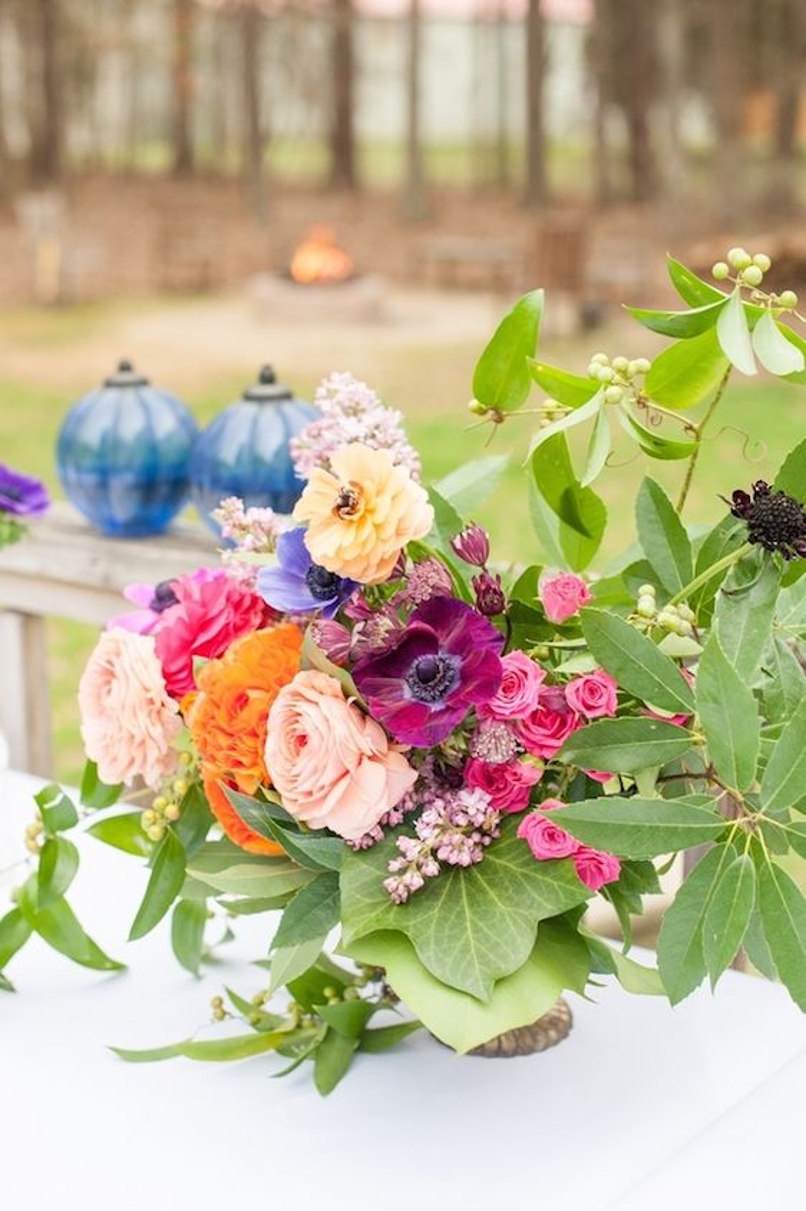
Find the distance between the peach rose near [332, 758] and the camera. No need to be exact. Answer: Approx. 50 in
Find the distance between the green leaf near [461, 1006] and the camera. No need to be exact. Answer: Approx. 50 in
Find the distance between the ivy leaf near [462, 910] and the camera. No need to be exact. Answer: Approx. 50 in
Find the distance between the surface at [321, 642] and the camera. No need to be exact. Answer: Approx. 51 in
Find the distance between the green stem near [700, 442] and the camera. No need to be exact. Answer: Approx. 51 in
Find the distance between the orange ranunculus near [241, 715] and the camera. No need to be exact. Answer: Approx. 51 in
